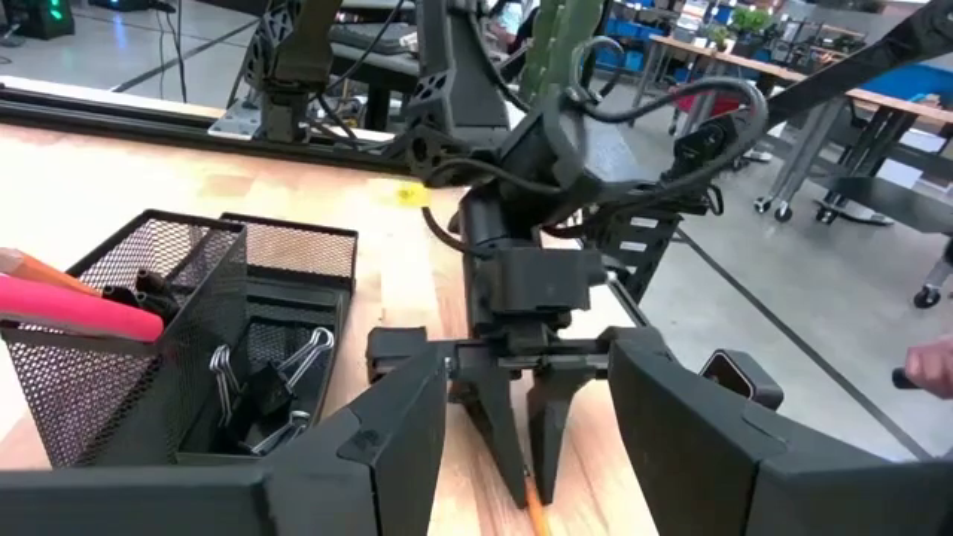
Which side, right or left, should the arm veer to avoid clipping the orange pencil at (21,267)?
Right.
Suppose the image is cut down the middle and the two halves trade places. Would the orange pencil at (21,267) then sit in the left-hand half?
No.
